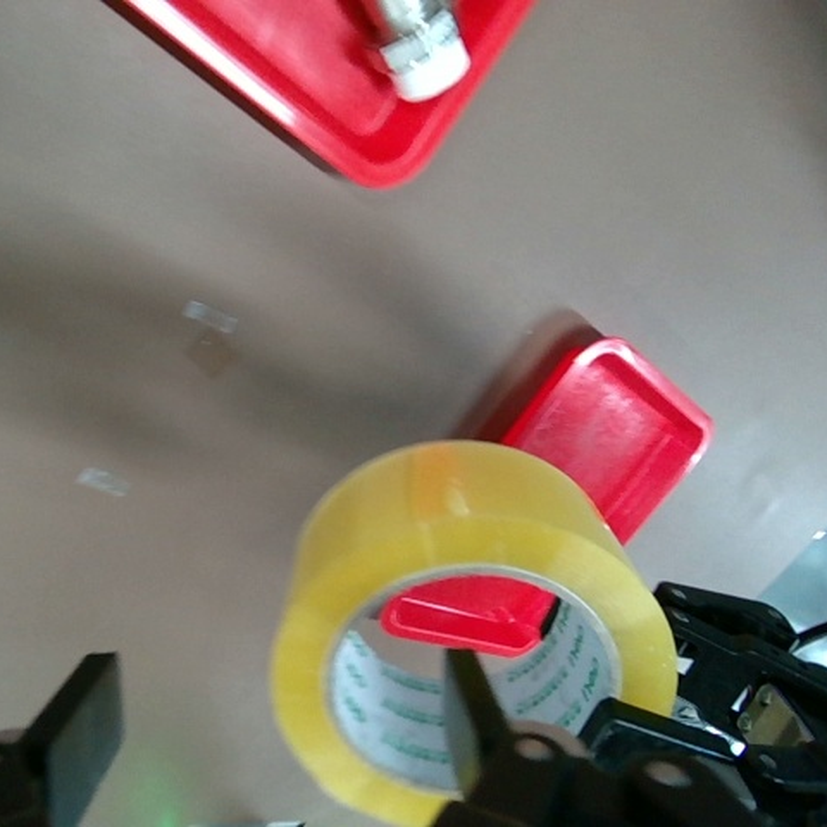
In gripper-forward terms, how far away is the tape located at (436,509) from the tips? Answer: Looks like 0.066 m.
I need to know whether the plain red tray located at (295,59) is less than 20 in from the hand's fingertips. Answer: yep
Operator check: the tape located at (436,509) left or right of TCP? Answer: Going by the photo, right.
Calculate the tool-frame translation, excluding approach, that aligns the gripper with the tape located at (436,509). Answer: Move 0.048 m right and 0.027 m up.
